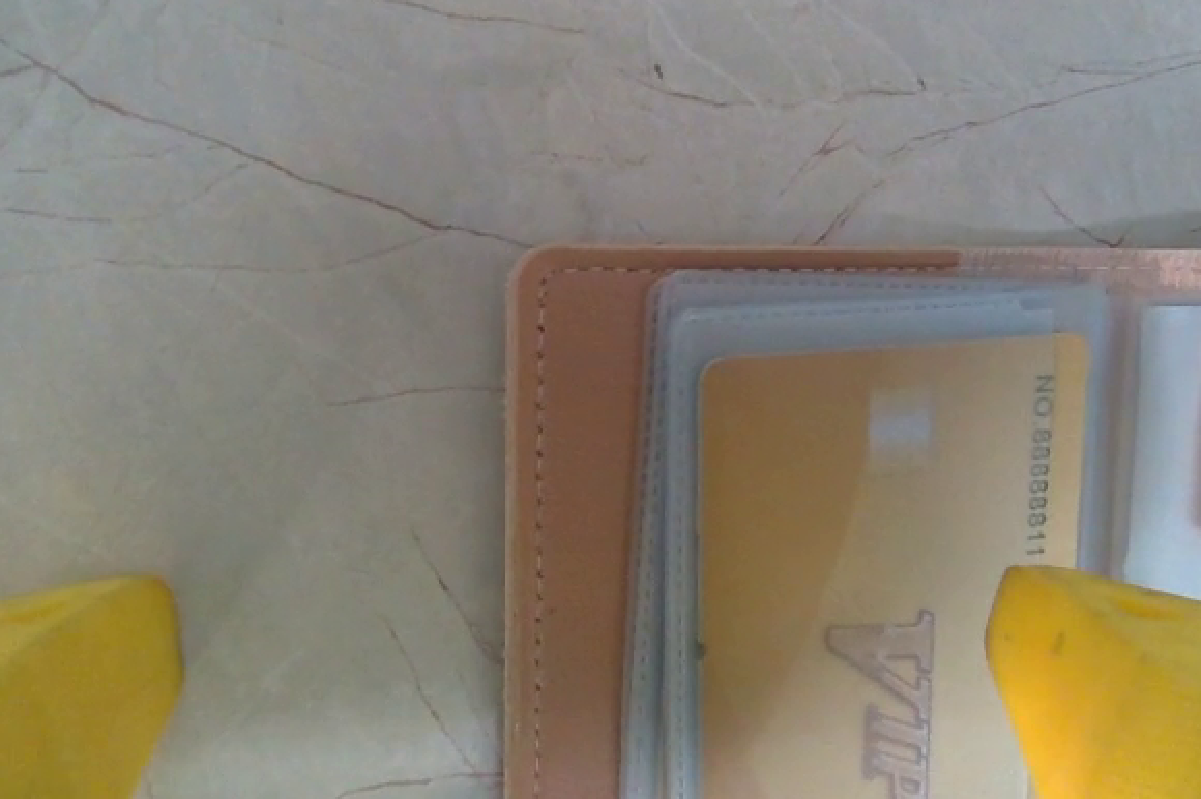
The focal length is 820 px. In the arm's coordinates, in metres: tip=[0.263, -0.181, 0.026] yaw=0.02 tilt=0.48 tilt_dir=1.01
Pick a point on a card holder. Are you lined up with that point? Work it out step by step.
Card holder: pixel (578, 510)
Going straight down, the gripper lands at: (566, 588)
Gap right in the image ≈ 0.001 m
Gap up in the image ≈ 0.010 m
Image right, in the arm's axes = (cos(yaw), sin(yaw)) = (cos(0.02), sin(0.02)) = (1.000, 0.020)
Image up, in the arm's axes = (-sin(yaw), cos(yaw)) = (-0.020, 1.000)
Move = gap right × image right + gap up × image up = 0.001 × (1.000, 0.020) + 0.010 × (-0.020, 1.000) = (0.001, 0.010) m
New position = tip + move = (0.263, -0.181) + (0.001, 0.010) = (0.264, -0.171) m
Length of the move = √(0.001² + 0.010²) = 0.010 m
Lined up (within 0.02 m)? 0.010 < 0.02, so yes
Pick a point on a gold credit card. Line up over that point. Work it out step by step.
Gold credit card: pixel (879, 572)
Going straight down, the gripper lands at: (566, 588)
Gap right in the image ≈ 0.037 m
Gap up in the image ≈ 0.001 m
Image right, in the arm's axes = (cos(yaw), sin(yaw)) = (cos(0.02), sin(0.02)) = (1.000, 0.020)
Image up, in the arm's axes = (-sin(yaw), cos(yaw)) = (-0.020, 1.000)
Move = gap right × image right + gap up × image up = 0.037 × (1.000, 0.020) + 0.001 × (-0.020, 1.000) = (0.037, 0.002) m
New position = tip + move = (0.263, -0.181) + (0.037, 0.002) = (0.300, -0.179) m
Length of the move = √(0.037² + 0.002²) = 0.037 m
Lined up to begin with (within 0.02 m)? 0.037 ≥ 0.02, so no
